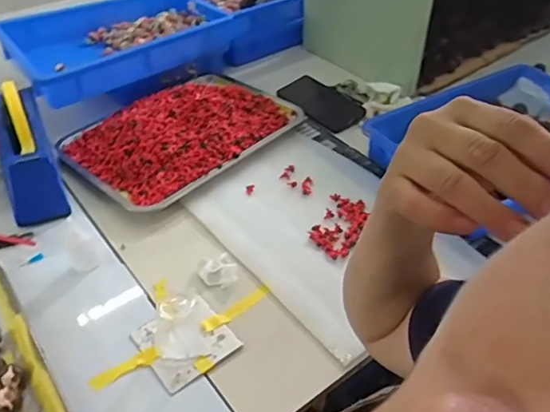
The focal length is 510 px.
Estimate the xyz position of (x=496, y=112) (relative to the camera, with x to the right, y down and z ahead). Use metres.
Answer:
(0.112, -0.047, 0.256)

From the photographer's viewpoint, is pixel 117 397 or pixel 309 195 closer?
pixel 117 397

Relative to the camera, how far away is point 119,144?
2.514 ft

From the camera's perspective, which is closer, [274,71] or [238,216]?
[238,216]

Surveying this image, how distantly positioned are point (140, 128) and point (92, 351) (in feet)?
1.182

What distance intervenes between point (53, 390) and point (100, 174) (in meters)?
0.352

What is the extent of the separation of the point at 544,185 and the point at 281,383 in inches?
14.34

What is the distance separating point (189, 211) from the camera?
70.3 centimetres

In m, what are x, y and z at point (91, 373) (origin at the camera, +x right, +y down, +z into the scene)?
(-0.193, 0.175, 0.529)

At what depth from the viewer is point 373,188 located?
2.490 ft

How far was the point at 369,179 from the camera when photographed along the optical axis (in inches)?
30.44

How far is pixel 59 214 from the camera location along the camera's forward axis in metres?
0.693

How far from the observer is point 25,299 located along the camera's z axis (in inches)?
23.16

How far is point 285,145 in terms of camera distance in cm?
82.6

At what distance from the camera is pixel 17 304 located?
0.570 meters

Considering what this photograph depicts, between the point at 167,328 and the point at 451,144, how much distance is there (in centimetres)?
40.3

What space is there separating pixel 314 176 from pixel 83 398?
1.433ft

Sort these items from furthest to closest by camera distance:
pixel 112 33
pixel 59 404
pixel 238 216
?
1. pixel 112 33
2. pixel 238 216
3. pixel 59 404

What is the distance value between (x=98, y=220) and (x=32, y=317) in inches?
6.40

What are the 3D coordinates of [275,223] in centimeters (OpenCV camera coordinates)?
(0.0, 2.3, 68.8)

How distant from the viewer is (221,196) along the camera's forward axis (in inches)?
28.80

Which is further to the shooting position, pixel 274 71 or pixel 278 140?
pixel 274 71

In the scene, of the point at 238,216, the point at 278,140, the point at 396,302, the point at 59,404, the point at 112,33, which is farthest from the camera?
the point at 112,33
